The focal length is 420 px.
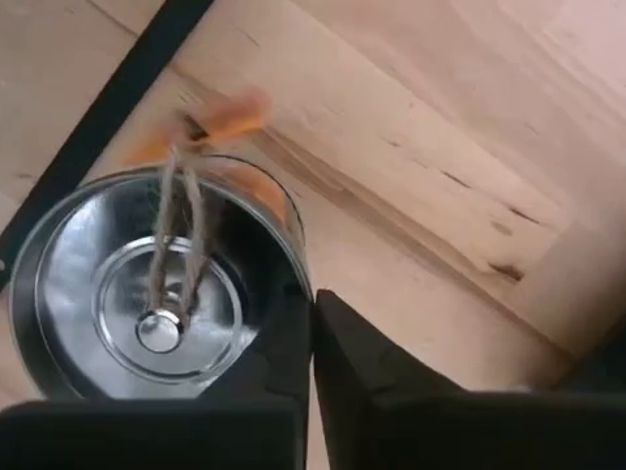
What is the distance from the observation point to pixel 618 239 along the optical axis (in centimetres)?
18.9

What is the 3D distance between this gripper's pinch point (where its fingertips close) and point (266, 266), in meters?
0.016

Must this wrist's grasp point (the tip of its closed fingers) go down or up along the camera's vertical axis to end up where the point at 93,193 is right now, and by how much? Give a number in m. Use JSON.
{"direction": "up", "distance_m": 0.030}

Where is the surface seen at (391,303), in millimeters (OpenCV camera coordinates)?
(33, 30, 187)

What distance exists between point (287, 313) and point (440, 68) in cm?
12.4

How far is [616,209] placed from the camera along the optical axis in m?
0.187

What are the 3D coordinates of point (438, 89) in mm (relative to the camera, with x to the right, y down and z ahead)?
(48, -56, 169)

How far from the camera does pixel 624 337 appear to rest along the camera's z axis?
178mm

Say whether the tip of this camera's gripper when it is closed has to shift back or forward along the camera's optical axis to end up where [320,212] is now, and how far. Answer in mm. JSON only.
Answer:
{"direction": "forward", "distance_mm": 65}

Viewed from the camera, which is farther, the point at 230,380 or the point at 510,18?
the point at 510,18

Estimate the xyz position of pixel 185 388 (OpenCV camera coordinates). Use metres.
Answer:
(-0.036, 0.043, 0.115)

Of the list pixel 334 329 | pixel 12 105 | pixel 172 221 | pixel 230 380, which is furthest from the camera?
pixel 12 105

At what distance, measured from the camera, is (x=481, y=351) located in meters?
0.196

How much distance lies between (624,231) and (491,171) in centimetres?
6.4

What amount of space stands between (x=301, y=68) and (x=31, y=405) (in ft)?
0.499

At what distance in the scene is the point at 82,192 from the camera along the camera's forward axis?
4.08 inches

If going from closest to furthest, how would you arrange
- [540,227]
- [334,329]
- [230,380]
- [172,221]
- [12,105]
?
[230,380] < [334,329] < [172,221] < [12,105] < [540,227]

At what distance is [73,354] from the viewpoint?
0.113 meters

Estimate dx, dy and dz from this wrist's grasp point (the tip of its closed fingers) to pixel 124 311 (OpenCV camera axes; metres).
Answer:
(-0.051, 0.002, 0.001)

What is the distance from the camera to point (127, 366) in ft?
0.373

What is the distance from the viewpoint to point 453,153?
17.5cm

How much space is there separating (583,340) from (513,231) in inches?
2.45

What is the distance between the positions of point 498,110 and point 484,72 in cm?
1.6

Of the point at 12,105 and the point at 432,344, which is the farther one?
the point at 432,344

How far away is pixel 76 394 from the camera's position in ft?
0.375

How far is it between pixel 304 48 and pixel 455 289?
0.117 meters

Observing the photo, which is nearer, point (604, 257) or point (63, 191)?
point (63, 191)
